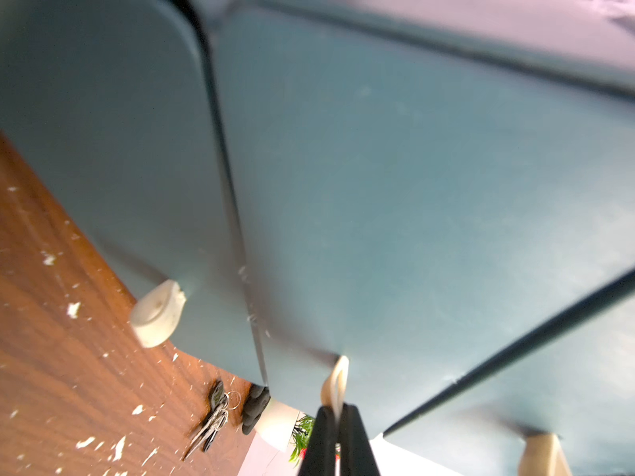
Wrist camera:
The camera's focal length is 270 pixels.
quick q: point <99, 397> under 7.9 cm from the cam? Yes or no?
no

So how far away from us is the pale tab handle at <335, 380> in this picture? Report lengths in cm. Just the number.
8.7

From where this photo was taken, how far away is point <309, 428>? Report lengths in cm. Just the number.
53.8

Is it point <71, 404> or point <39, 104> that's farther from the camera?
point <71, 404>

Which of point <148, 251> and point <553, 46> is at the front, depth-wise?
point <553, 46>

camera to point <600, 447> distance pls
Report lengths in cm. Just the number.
7.4

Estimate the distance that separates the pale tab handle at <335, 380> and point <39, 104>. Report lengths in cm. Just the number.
10.4

